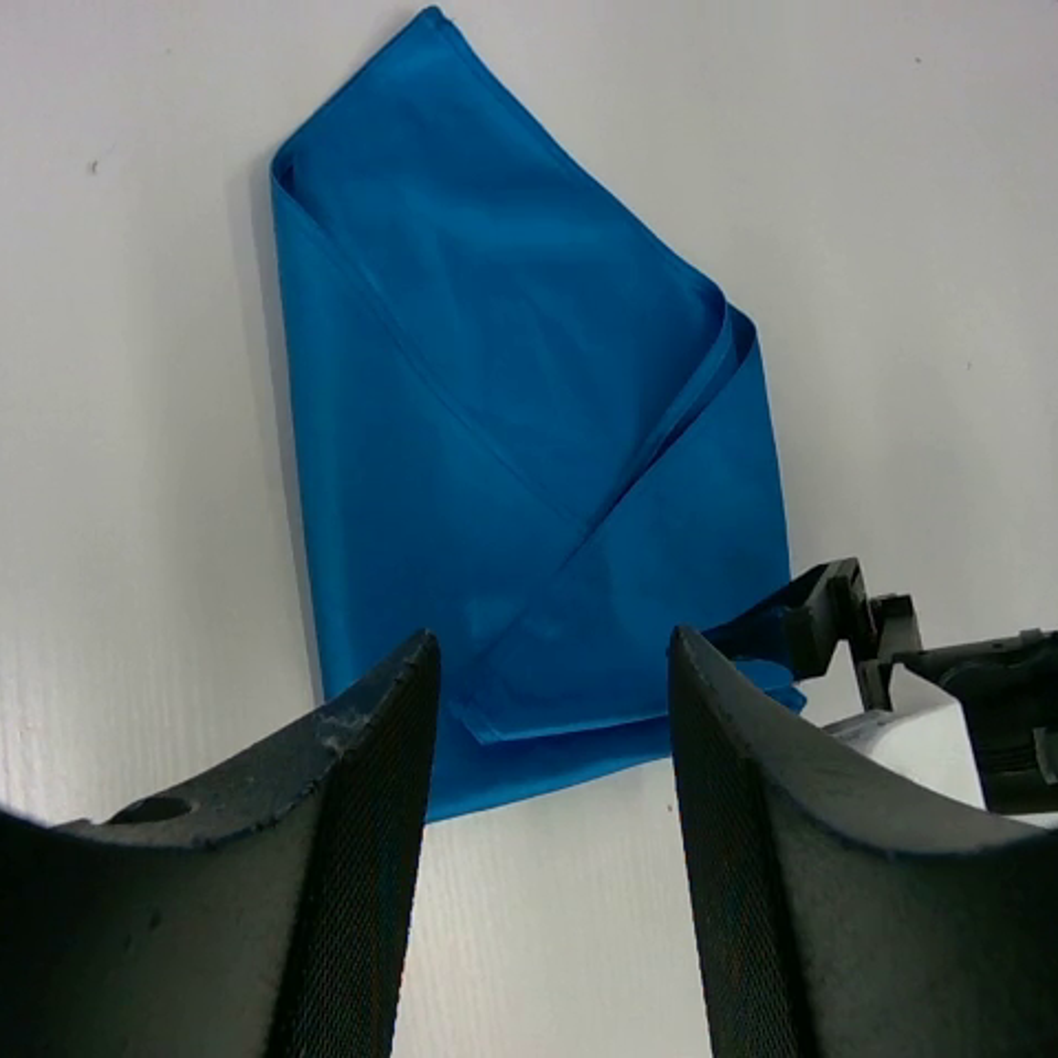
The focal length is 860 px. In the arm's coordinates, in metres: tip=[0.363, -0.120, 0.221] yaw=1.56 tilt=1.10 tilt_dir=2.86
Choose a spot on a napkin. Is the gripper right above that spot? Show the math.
Napkin: at (499, 417)
Going straight down, the gripper lands at: (298, 663)
Gap right in the image ≈ 0.081 m
Gap up in the image ≈ 0.107 m
Image right, in the arm's axes = (cos(yaw), sin(yaw)) = (cos(1.56), sin(1.56)) = (0.011, 1.000)
Image up, in the arm's axes = (-sin(yaw), cos(yaw)) = (-1.000, 0.011)
Move = gap right × image right + gap up × image up = 0.081 × (0.011, 1.000) + 0.107 × (-1.000, 0.011) = (-0.106, 0.082) m
Target = tip + move = (0.363, -0.120) + (-0.106, 0.082) = (0.257, -0.038) m
Length of the move = √((-0.106)² + 0.082²) = 0.134 m
Lined up (within 0.02 m)? 0.134 ≥ 0.02, so no
